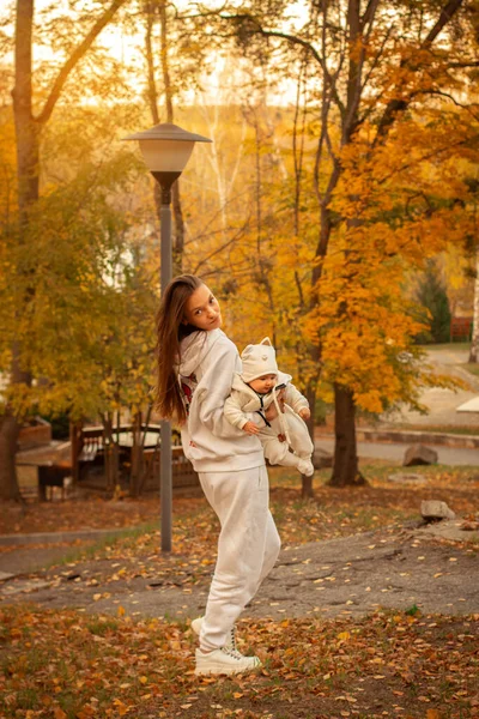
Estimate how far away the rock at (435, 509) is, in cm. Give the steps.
Edges: (420, 514), (454, 512)
True span ≈ 30.0 cm
Span in the image = √((454 - 420)² + (514 - 512)²) = 34 px
Focal length ≈ 1010 px
Depth = focal length · true span / span in the image = 1010 · 30.0 / 34 = 891.2 cm
